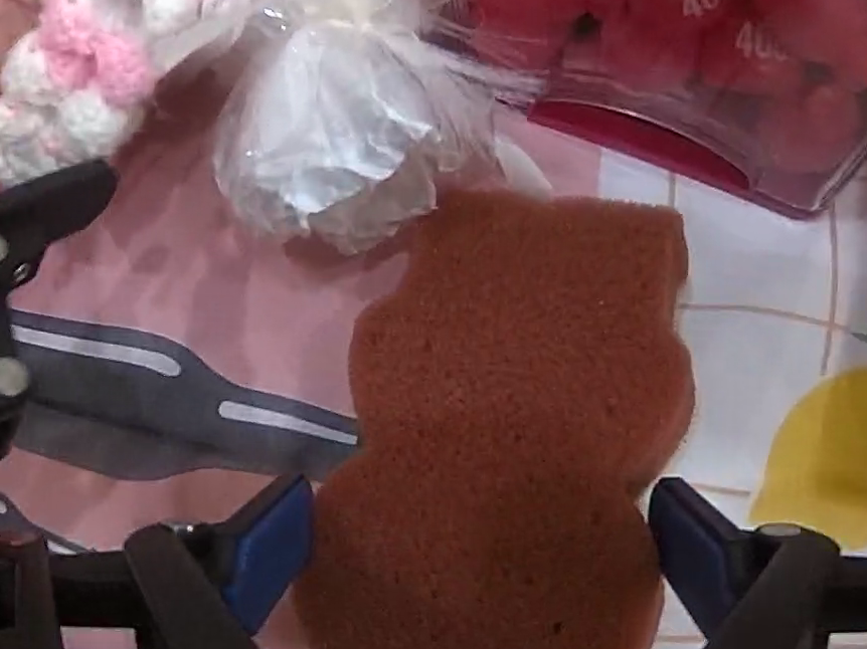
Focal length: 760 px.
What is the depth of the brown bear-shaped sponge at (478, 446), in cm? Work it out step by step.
Actual size ~ 5.6 cm
Endpoints: (359, 427), (657, 475)
Size in pixels = sqrt((657 - 359)**2 + (475 - 427)**2) = 302 px
Depth = focal length * actual size / size in pixels = 760 * 5.6 / 302 = 14.1 cm
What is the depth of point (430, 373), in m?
0.14
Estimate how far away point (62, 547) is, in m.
0.18
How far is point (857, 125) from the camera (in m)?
0.16
